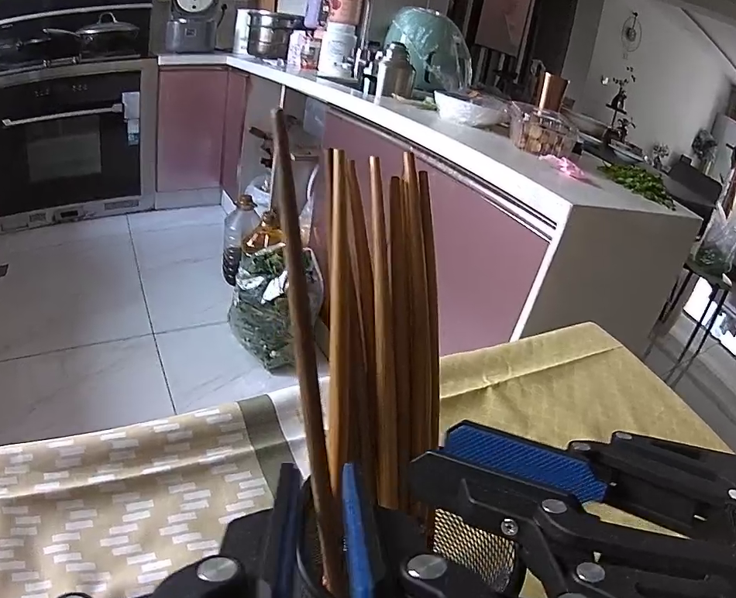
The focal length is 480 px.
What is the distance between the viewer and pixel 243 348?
1498mm

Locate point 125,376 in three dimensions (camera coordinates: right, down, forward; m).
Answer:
(-0.720, 0.220, 1.277)

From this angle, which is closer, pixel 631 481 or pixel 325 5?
pixel 631 481

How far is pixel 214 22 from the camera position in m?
2.127

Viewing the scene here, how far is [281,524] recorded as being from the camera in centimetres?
8.8

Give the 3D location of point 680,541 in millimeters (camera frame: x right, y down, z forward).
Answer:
(83, 58, 92)

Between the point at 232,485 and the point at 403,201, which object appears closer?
the point at 403,201

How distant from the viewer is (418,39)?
146.8cm

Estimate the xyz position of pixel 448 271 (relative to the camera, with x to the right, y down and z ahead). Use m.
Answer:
(0.158, -0.056, 0.936)

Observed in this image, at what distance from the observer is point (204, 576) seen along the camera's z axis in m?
0.069

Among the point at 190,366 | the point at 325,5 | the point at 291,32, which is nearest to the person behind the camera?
the point at 190,366

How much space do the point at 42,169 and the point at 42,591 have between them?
7.440ft

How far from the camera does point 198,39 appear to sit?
79.53 inches

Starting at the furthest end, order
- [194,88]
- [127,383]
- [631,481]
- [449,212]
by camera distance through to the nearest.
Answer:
[194,88] > [127,383] > [449,212] > [631,481]

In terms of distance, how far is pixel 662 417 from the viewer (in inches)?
15.83

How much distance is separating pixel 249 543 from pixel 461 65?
175.1 centimetres

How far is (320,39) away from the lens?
166.6 cm

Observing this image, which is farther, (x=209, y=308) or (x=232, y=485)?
(x=209, y=308)

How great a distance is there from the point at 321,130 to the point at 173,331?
0.809m

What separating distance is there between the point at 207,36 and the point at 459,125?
1.721 m

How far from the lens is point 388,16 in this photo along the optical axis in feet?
5.256

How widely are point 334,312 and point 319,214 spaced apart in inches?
50.98

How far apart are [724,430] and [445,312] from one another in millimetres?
2316
